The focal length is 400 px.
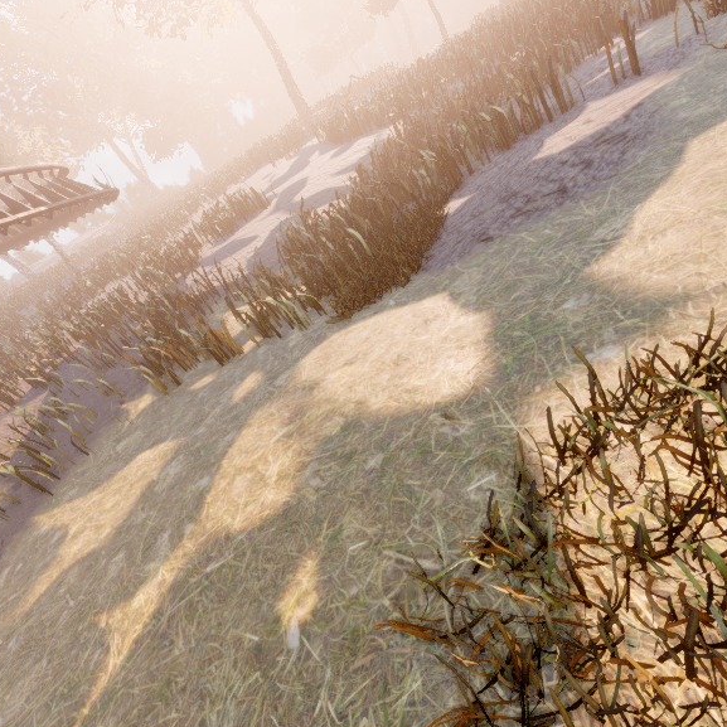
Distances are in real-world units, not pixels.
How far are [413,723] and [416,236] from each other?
23.8 ft

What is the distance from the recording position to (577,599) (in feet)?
6.58

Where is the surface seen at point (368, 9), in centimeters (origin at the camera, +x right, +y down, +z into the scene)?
(34, -2893, 3400)

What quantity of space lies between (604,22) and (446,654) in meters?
16.9

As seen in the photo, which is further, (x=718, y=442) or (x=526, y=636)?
(x=718, y=442)

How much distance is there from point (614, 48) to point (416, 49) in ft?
176

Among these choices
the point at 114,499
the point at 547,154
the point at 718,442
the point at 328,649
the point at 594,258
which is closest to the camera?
the point at 718,442

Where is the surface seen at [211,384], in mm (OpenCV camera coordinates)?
(-3500, 505, 9082)

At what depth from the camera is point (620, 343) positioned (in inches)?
127

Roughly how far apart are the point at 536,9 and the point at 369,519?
27.6 m

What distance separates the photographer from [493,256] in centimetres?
585

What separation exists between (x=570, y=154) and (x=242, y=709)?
883 cm

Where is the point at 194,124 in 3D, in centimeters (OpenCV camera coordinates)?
(-2379, -3347, 5679)

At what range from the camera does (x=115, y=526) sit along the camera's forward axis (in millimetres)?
6025

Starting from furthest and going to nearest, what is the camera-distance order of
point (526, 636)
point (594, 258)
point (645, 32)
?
point (645, 32) → point (594, 258) → point (526, 636)

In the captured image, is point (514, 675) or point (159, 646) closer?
point (514, 675)

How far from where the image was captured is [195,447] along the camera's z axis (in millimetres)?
6653

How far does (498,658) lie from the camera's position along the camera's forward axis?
1805 mm

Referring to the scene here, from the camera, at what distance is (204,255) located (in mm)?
18340

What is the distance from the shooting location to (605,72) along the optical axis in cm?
1069

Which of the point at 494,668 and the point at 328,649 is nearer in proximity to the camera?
the point at 494,668

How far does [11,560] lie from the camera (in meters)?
7.36

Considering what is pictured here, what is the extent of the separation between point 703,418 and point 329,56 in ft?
199
